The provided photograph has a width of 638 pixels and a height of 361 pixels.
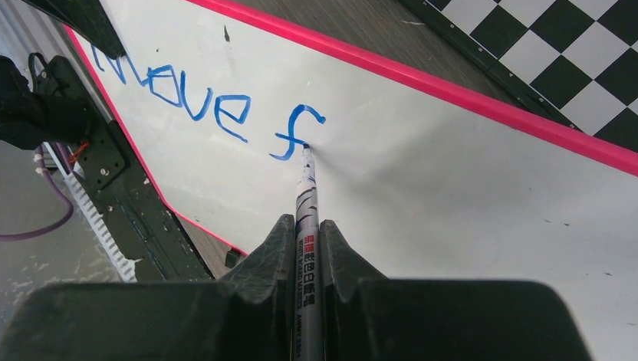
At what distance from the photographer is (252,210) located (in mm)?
291

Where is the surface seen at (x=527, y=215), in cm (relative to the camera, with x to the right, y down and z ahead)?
(9.6, 1.6, 15.2)

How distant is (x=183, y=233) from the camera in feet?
1.456

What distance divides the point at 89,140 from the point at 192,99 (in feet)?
1.173

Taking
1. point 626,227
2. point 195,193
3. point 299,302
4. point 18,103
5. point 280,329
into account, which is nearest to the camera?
point 280,329

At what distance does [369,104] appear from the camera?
0.147 metres

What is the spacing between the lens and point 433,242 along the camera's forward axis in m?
0.199

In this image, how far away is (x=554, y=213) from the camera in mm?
144

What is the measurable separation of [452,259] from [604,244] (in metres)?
0.076

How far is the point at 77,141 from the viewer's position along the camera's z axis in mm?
456

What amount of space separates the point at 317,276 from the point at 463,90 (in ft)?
0.288

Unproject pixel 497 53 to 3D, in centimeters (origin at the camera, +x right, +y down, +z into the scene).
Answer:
(16.8, -12.0, 31.3)

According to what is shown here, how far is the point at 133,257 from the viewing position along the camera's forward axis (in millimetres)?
463

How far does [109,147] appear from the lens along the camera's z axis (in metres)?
0.458

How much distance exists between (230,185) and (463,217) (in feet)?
0.598

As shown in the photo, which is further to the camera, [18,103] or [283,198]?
[18,103]

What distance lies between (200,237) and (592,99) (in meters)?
0.448

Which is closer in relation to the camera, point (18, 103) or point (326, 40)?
point (326, 40)

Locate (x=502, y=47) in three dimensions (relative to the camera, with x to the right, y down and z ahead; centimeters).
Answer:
(17.2, -12.5, 31.1)

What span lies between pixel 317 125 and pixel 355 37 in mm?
238

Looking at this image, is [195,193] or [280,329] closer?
[280,329]

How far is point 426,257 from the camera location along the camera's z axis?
0.700ft

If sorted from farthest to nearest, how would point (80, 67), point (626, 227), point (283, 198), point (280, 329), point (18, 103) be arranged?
point (80, 67) > point (18, 103) > point (283, 198) > point (626, 227) > point (280, 329)
